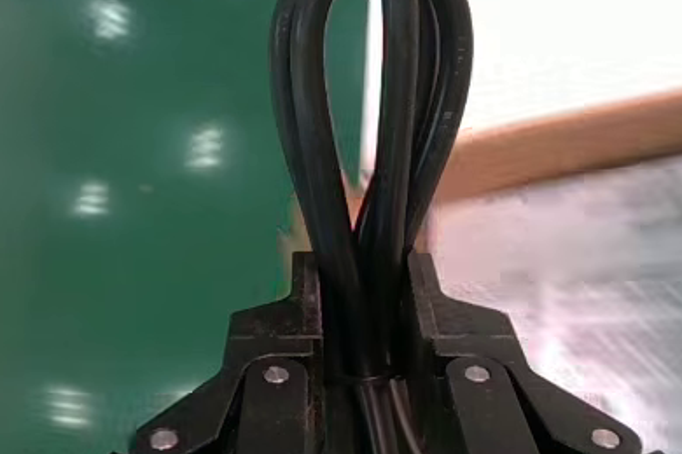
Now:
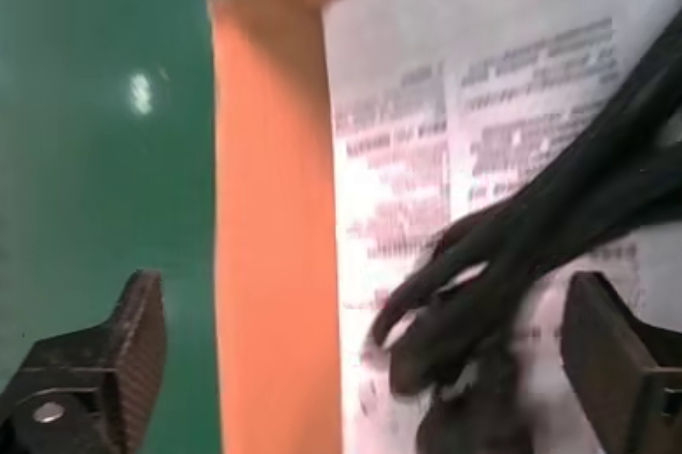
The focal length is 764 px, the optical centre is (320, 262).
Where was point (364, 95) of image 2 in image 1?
[466, 281]
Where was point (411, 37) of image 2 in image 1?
[511, 245]
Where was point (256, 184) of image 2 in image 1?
hidden
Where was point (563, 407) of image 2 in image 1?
out of view
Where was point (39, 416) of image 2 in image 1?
on the gripper
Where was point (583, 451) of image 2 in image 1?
out of view
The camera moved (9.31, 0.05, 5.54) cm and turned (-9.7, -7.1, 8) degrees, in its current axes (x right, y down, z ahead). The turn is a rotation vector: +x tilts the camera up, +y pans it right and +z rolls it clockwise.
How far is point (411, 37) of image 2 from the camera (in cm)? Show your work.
In image 1: (511, 245)
Lens distortion: small
Corrected for the turn = (511, 245) rotated by (9.7, 7.1, -8) degrees = (607, 75)
Disparity in x = 607 - 411 = 196 px
Pixels from centre = 607 - 320 = 287 px
Depth = (focal length * move right - pixels from centre * move ahead) / disparity = (764 * 9.31 - 287 * 5.54) / 196 = (7112.84 - 1589.98) / 196 = 5522.86 / 196 = 28.2 cm
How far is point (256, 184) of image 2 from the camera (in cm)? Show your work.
In image 1: hidden, so can't triangulate
Depth ~ 30.5 cm
